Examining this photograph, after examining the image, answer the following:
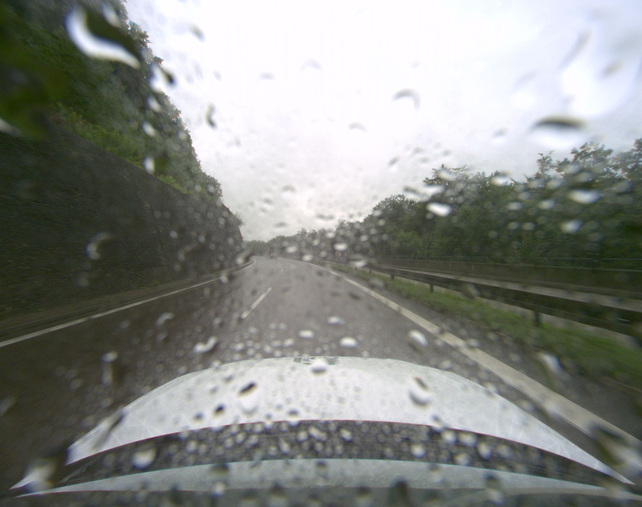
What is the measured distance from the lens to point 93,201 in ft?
33.3

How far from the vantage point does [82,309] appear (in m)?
7.54

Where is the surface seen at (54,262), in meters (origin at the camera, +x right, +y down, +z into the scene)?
(-7.83, 0.27, 7.87)

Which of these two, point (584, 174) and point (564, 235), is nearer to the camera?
point (564, 235)

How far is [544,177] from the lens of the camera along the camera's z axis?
3133 cm

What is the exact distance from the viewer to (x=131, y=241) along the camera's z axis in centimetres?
1163

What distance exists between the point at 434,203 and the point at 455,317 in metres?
45.3

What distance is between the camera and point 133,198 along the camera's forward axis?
13003 mm

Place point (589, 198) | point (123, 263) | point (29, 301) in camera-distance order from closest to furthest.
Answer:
point (29, 301) < point (123, 263) < point (589, 198)

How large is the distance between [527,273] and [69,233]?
19.8m

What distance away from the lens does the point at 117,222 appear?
11.2 meters

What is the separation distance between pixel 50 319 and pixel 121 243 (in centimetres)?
525

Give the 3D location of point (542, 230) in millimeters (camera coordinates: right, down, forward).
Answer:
(15813, -1668, 20239)

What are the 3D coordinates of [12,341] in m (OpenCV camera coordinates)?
(-5.81, 1.64, 5.04)

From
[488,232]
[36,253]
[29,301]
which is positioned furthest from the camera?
[488,232]

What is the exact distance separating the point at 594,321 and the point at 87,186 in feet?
47.0

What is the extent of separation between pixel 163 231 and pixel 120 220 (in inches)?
135

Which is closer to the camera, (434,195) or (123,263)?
(123,263)

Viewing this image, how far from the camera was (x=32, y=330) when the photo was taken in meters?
5.93

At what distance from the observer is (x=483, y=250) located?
2970cm

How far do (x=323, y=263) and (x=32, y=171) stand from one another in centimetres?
2771

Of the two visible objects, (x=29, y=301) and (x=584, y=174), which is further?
(x=584, y=174)

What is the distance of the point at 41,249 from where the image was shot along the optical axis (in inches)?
296
